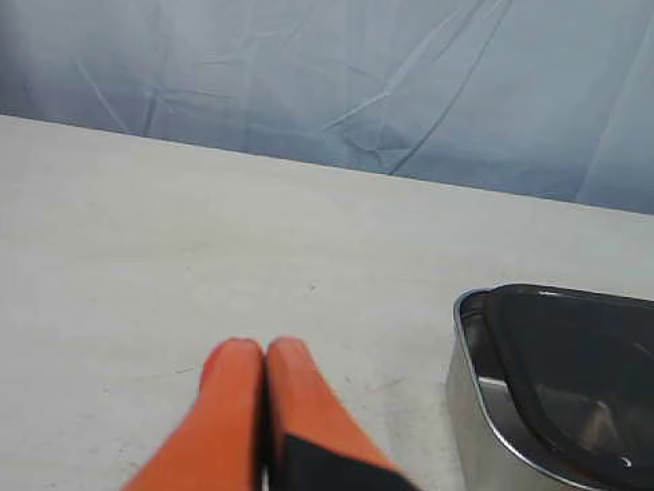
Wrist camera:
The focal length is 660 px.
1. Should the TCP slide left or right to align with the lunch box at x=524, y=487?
right
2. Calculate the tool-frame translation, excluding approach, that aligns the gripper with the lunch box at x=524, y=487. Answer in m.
0.123 right; 0.154 down
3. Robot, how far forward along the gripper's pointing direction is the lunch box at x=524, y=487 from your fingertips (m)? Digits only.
0.143
